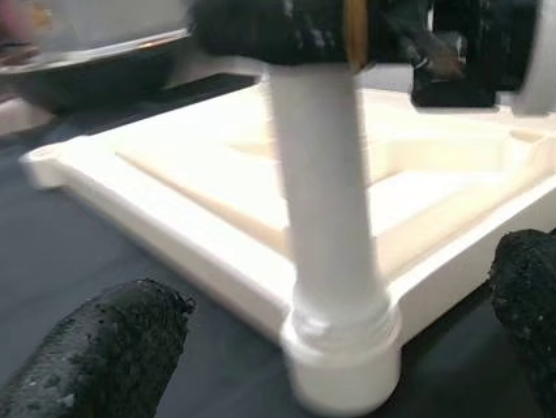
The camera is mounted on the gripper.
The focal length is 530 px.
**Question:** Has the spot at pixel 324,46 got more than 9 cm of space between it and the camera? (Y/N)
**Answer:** Y

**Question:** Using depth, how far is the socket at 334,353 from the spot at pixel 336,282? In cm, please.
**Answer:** 3.0 cm

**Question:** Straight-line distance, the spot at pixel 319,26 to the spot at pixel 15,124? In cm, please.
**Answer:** 102.8 cm

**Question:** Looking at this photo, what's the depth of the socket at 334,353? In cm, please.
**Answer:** 21.6 cm

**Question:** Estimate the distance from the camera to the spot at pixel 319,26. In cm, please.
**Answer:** 15.0 cm

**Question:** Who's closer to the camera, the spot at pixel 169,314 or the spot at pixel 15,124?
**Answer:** the spot at pixel 169,314

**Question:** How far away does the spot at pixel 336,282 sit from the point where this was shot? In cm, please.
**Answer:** 21.2 cm

